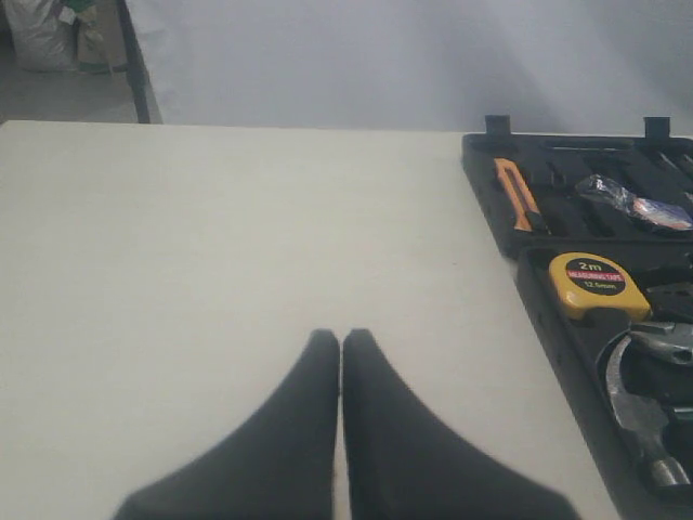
Prompt: Which one is closer to the lens, the spot at pixel (564, 156) or the spot at pixel (203, 397), in this image?
Response: the spot at pixel (203, 397)

Prompt: Which of the spot at pixel (62, 48) and the spot at pixel (577, 185) is at the front, depth-wise?
Response: the spot at pixel (577, 185)

Prompt: Give me the depth of the spot at pixel (365, 178).
Response: 513 millimeters

Prompt: What's the camera depth reading for the spot at pixel (211, 353)?
Response: 362 millimeters

Prompt: Q: distance between the spot at pixel (577, 185) and the spot at pixel (564, 156)?
Response: 56 millimeters

Prompt: From where this photo was taken, how far away is the spot at pixel (393, 24)?
Response: 624 millimeters

Prompt: Say how far the spot at pixel (203, 397) is from the spot at pixel (62, 48).
Response: 2721 millimeters

